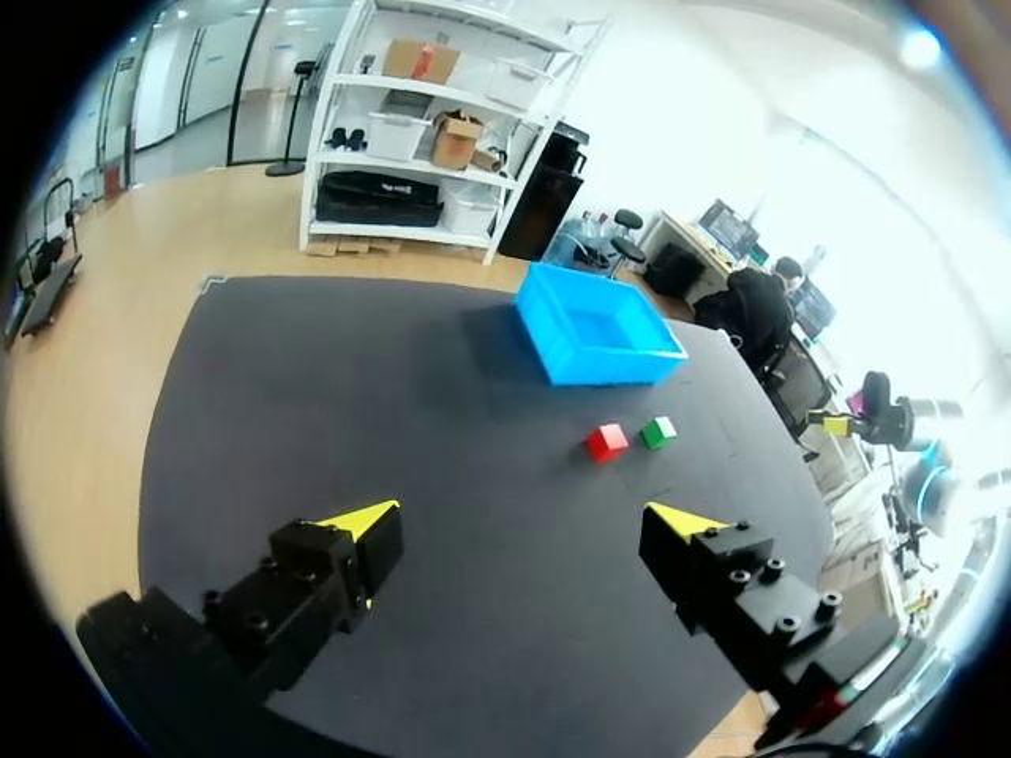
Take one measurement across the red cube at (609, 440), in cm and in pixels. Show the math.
True size ≈ 4.2 cm
Edges: (589, 451), (623, 434)
Size in pixels = sqrt((623 - 589)^2 + (451 - 434)^2) = 38 px
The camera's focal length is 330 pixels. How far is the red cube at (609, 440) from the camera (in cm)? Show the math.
Depth = focal length * true size / size in pixels = 330 * 4.2 / 38 = 36.5 cm
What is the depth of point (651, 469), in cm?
38.1
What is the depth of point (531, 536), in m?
0.273
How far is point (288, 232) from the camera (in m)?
1.414
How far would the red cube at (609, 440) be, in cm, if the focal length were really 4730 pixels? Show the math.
Depth = focal length * true size / size in pixels = 4730 * 4.2 / 38 = 522.8 cm
